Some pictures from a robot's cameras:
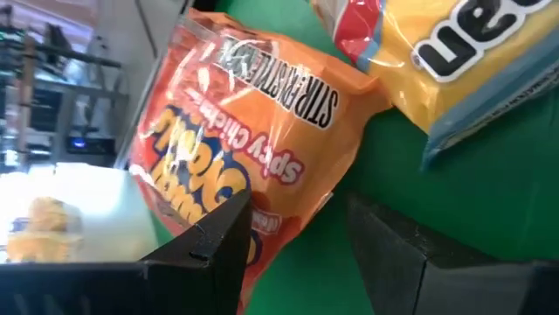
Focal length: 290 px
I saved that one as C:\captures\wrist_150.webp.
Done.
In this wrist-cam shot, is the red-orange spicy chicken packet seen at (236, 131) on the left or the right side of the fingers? left
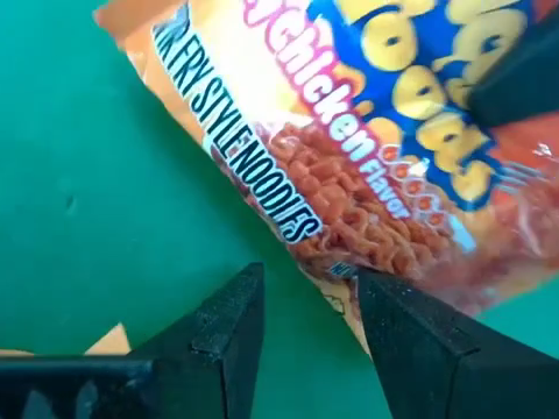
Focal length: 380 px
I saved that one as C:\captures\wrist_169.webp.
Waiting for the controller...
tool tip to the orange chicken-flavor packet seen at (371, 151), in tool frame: 1.2 centimeters to the right, 3.8 centimeters up, 0.6 centimeters back
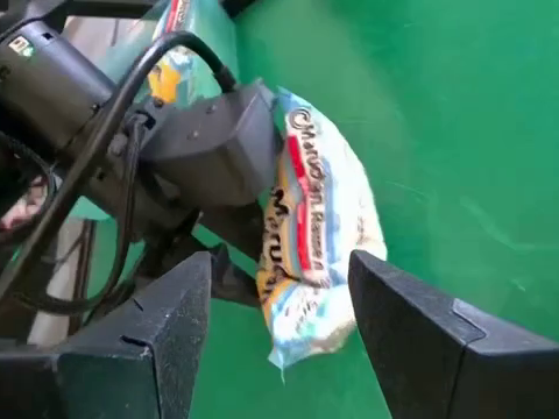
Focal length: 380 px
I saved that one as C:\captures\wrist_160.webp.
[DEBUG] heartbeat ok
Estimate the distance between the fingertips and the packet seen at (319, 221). ~5.8 centimeters
